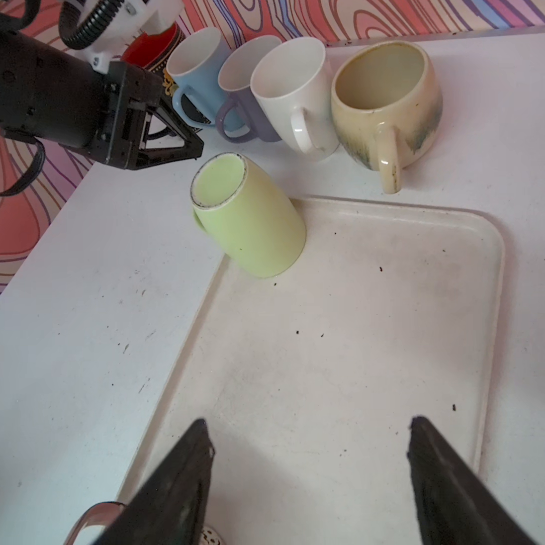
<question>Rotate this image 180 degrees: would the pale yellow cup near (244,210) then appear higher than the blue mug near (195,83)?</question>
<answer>yes</answer>
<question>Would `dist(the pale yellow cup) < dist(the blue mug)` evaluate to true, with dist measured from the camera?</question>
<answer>yes</answer>
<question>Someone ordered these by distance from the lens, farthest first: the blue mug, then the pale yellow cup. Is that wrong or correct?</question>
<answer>correct</answer>
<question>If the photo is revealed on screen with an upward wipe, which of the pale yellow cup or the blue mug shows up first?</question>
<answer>the pale yellow cup</answer>
